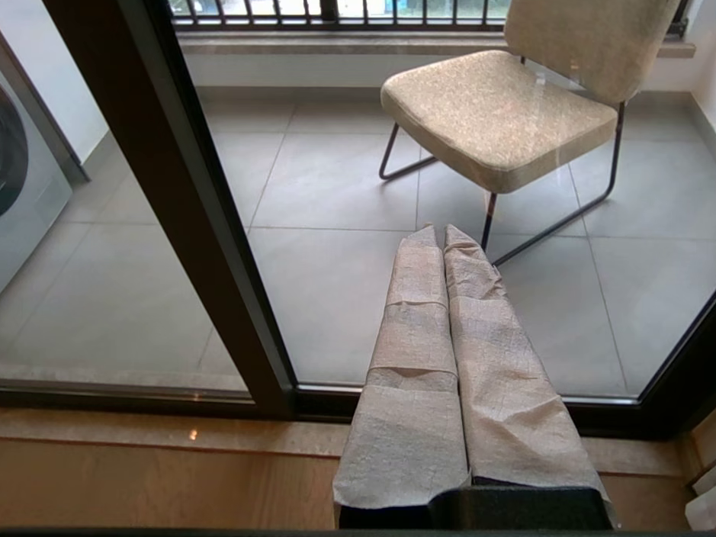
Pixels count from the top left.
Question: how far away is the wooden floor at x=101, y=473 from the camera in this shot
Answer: 1.24 metres.

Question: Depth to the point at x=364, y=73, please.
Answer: 2.08 metres.

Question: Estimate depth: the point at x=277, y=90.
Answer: 2.23 metres.

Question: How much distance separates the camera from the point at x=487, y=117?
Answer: 1.39 metres.

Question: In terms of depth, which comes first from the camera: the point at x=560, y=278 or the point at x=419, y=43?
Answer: The point at x=560, y=278.

